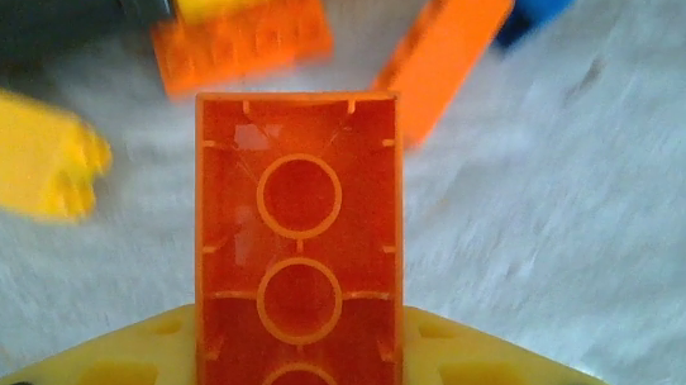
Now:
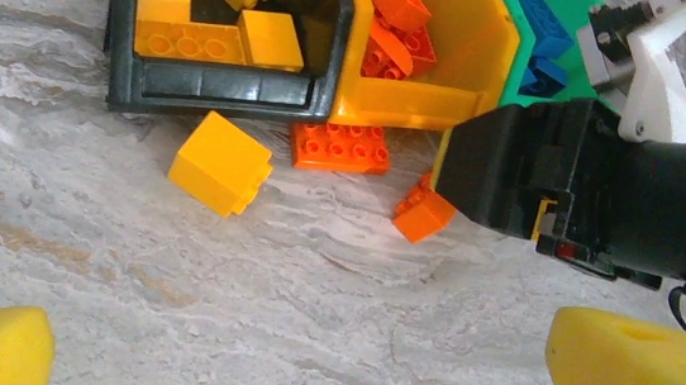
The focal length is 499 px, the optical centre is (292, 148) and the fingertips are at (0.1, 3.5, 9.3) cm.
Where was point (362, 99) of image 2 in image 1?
out of view
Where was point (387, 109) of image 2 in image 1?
out of view
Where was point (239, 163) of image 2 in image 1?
[20, 161]
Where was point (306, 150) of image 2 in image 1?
[175, 70]
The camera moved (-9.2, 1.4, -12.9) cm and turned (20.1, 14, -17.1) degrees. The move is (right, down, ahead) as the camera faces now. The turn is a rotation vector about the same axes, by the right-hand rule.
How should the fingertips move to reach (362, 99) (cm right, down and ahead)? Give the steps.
In image 1: out of view, so can't triangulate
Estimated depth ≈ 28.8 cm
Right of the camera = (x − centre x) × depth ÷ focal length = (362 − 292) × 28.8 ÷ 499 = 4.0 cm
Down from the camera = (y − centre y) × depth ÷ focal length = (99 − 148) × 28.8 ÷ 499 = -2.8 cm
From the fingertips = (right, down, depth) − fingertips = (4.0, -2.8, 28.8) − (0.1, 3.5, 9.3) = (3.9, -6.3, 19.5) cm
Is that point where the fingertips would close? no
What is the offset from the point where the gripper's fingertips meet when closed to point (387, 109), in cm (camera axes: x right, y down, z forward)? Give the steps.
In image 1: out of view, so can't triangulate
Estimated depth ≈ 29.8 cm
Right of the camera = (x − centre x) × depth ÷ focal length = (387 − 292) × 29.8 ÷ 499 = 5.7 cm
Down from the camera = (y − centre y) × depth ÷ focal length = (109 − 148) × 29.8 ÷ 499 = -2.3 cm
From the fingertips = (right, down, depth) − fingertips = (5.7, -2.3, 29.8) − (0.1, 3.5, 9.3) = (5.6, -5.8, 20.5) cm
Is that point where the fingertips would close? no
